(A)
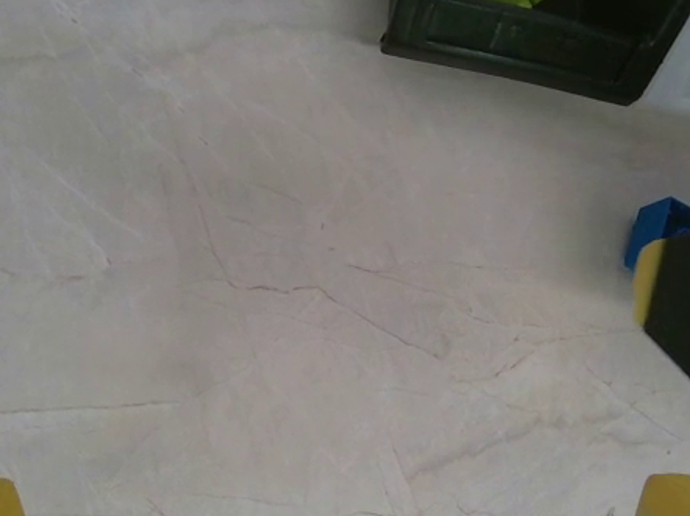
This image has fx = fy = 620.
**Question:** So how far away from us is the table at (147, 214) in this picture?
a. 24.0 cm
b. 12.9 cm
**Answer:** a.

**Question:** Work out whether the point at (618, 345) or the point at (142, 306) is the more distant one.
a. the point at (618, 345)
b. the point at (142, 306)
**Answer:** a.

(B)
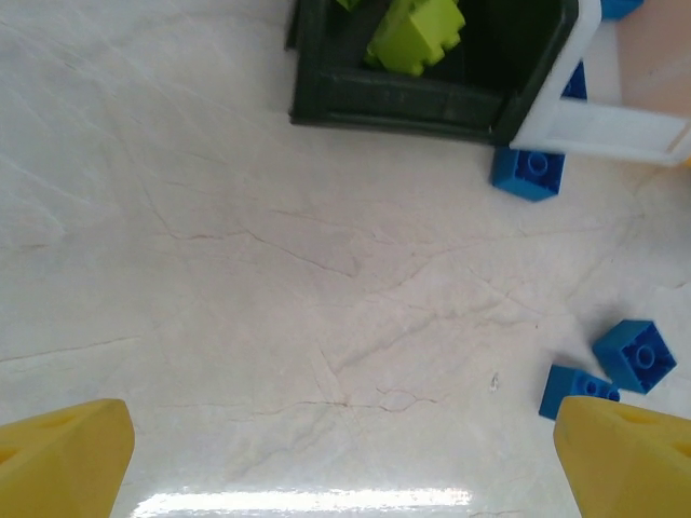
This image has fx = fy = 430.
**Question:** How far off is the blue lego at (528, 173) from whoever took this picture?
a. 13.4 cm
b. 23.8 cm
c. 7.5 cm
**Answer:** b.

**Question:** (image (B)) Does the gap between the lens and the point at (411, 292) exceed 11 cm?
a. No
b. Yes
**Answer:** b.

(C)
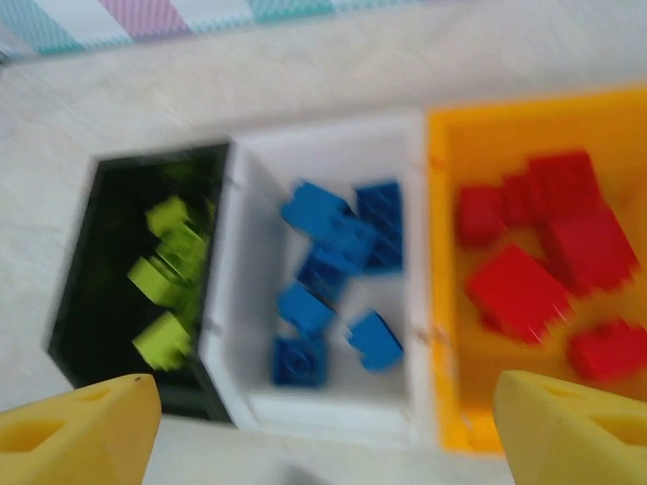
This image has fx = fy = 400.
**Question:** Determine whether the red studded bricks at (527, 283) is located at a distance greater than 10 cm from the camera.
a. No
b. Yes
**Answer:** b.

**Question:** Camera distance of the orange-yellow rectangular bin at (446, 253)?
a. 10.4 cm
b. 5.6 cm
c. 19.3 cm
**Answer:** c.

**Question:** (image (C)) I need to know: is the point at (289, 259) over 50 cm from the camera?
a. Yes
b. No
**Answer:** b.

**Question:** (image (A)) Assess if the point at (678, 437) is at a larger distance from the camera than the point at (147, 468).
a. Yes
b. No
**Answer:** a.

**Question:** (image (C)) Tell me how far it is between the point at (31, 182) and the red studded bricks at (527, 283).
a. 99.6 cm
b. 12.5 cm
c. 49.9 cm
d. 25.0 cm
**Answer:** c.

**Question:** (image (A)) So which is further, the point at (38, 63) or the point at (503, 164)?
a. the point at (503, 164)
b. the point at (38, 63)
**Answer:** a.

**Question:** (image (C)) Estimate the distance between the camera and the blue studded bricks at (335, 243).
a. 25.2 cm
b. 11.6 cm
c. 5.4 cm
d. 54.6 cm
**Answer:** a.

